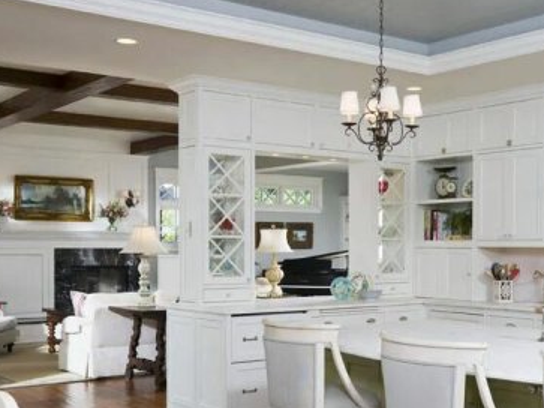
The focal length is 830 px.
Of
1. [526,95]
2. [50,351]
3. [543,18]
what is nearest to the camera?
[543,18]

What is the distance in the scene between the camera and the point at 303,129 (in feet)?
21.9

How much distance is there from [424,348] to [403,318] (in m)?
3.97

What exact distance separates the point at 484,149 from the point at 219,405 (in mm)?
2938

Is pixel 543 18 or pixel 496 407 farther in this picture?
pixel 543 18

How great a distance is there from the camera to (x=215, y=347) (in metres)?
5.92

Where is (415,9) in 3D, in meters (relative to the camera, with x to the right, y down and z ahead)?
(0.89, -1.19, 5.14)

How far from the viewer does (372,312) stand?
22.3 feet

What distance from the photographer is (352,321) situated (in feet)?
21.8

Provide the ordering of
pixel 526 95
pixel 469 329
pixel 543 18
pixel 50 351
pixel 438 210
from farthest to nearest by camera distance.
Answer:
1. pixel 50 351
2. pixel 438 210
3. pixel 526 95
4. pixel 543 18
5. pixel 469 329

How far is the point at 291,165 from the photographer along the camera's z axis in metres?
10.1

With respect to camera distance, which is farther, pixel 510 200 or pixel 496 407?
pixel 510 200

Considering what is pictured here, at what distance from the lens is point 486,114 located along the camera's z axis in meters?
6.69

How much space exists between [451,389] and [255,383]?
3151 mm

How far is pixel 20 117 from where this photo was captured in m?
9.15

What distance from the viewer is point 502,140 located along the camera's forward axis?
21.4ft

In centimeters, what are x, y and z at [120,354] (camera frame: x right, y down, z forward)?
(-148, 148, 817)

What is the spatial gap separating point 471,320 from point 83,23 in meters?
3.81

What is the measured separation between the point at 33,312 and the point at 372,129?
319 inches

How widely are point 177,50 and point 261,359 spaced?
2244 millimetres

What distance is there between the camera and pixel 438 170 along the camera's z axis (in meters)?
7.44

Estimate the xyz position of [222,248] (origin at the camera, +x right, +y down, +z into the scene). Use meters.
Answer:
(-0.37, 0.34, 6.35)

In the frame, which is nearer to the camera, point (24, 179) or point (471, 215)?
point (471, 215)
